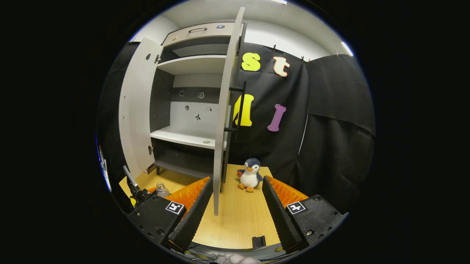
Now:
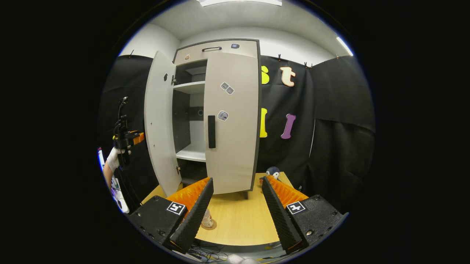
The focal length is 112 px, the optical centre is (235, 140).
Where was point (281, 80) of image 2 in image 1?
[273, 69]
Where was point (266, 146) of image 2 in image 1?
[250, 137]
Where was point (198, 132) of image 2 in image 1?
[178, 113]
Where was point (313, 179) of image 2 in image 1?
[301, 179]
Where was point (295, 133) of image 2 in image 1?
[285, 127]
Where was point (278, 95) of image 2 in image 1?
[268, 84]
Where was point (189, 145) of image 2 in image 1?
[167, 126]
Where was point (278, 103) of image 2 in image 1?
[267, 92]
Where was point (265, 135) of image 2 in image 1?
[249, 123]
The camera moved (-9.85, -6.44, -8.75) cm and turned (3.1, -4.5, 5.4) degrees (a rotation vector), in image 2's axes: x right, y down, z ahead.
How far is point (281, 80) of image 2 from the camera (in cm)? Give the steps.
Same point in image 1: (273, 69)
Lens distortion: too large to triangulate
Depth by eye ≈ 83.7 cm
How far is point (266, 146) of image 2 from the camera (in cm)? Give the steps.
Same point in image 1: (250, 137)
Lens distortion: small
Corrected for the turn = (250, 137) rotated by (-3.1, 4.5, -5.4) degrees = (259, 141)
Disparity in x = 259 − 266 = -7 px, too small to triangulate
Depth by eye ≈ 107.3 cm
